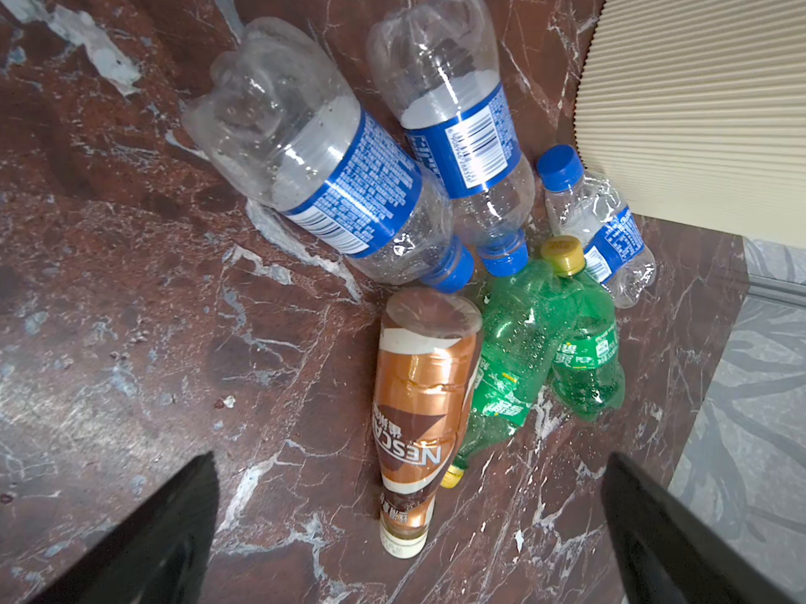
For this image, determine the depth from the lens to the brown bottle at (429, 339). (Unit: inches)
8.2 inches

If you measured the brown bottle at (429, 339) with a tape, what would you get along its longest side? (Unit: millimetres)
169 millimetres

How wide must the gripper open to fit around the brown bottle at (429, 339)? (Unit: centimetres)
5.2 centimetres

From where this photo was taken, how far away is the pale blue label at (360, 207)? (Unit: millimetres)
170 millimetres

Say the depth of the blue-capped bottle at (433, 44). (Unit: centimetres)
18.1 centimetres

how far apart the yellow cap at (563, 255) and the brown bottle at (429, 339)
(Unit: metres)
0.143 metres

